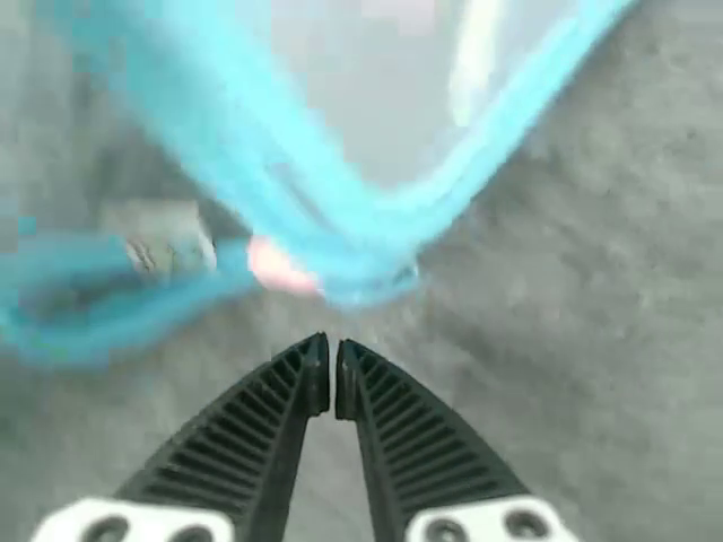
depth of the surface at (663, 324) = 190 mm.
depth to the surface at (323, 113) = 183 mm.
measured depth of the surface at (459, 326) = 185 mm.
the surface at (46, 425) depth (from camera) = 177 mm.
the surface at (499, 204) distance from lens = 187 mm.
